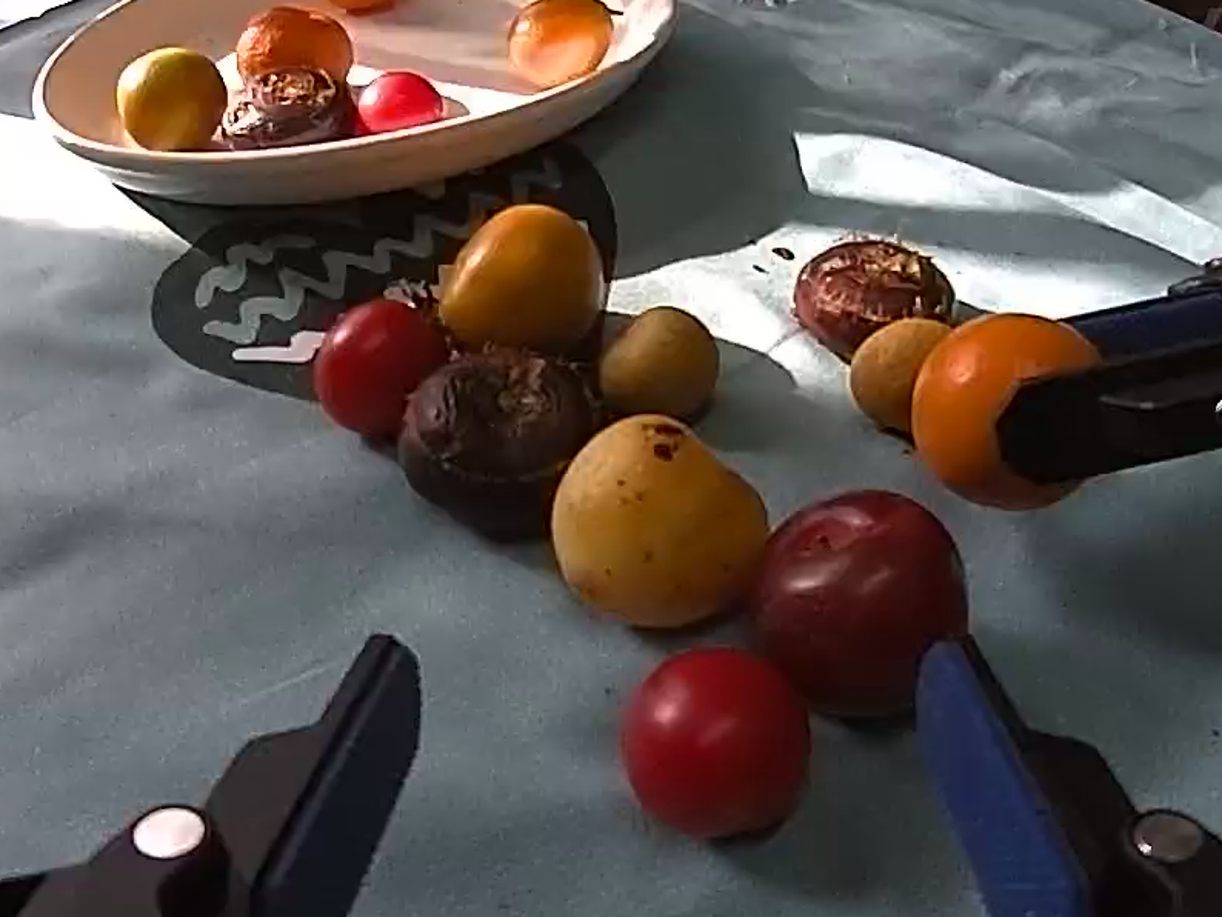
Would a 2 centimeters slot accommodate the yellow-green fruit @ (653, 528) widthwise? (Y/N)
N
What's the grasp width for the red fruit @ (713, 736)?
That'd be about 3.0 centimeters.
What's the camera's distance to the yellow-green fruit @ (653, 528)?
16.0 centimeters.
